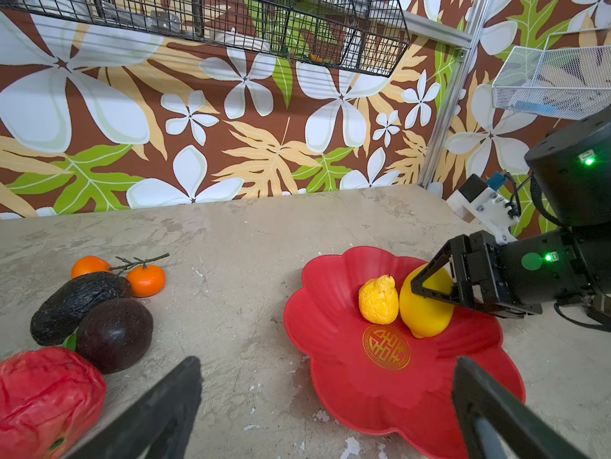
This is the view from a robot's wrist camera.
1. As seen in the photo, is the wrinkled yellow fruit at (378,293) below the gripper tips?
No.
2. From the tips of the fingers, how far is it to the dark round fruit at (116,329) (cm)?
Around 23.7 centimeters, I'd say.
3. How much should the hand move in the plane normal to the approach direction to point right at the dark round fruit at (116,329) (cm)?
Move the gripper 18.8 centimeters left and 9.3 centimeters down.
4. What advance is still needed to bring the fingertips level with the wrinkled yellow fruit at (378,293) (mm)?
That'd be 195 millimeters.
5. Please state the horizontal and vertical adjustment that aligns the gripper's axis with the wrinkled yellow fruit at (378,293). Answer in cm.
You'd move 6.9 centimeters right and 13.0 centimeters down.
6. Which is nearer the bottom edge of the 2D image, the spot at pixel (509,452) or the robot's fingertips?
The spot at pixel (509,452) is closer to the bottom edge than the robot's fingertips.
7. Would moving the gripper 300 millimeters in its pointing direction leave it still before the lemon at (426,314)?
no
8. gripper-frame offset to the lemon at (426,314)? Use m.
Measured from the fingertips in the tool frame, the lemon at (426,314) lies 0.124 meters right, 0.142 meters down and 0.173 meters forward.
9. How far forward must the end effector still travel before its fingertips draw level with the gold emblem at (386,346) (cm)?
About 15.9 centimeters, forward only.
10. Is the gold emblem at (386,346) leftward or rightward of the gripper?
The gold emblem at (386,346)? right.
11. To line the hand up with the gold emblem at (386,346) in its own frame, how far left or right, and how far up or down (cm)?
To center the gold emblem at (386,346) on the tool axis, the gripper moves 7.6 centimeters right and 17.8 centimeters down.
